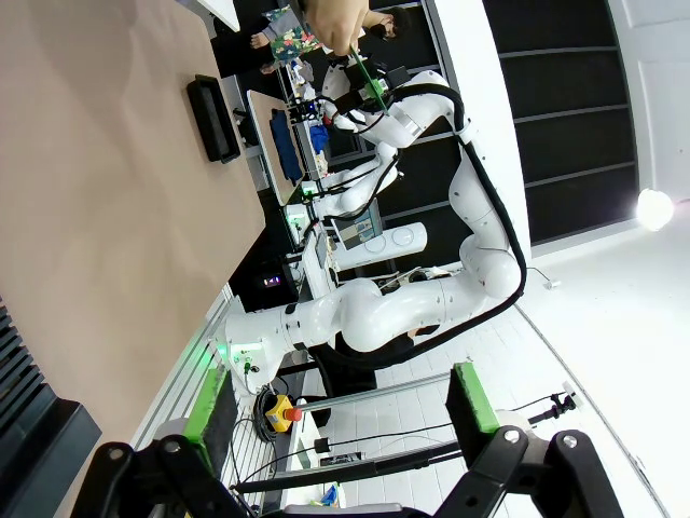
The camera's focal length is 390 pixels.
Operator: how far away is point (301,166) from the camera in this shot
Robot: 256.5cm
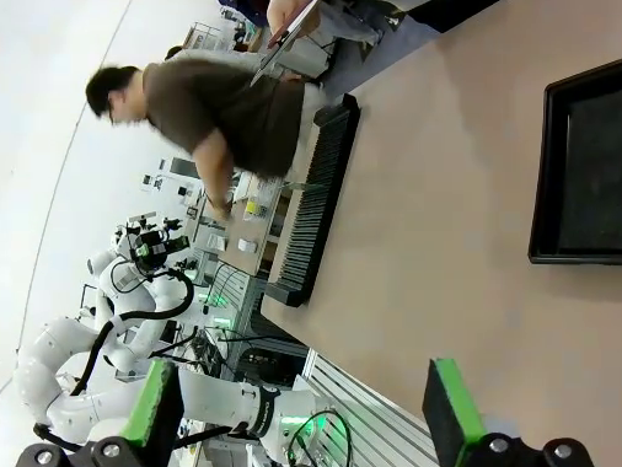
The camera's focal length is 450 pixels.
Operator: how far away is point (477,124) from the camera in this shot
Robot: 55.9cm
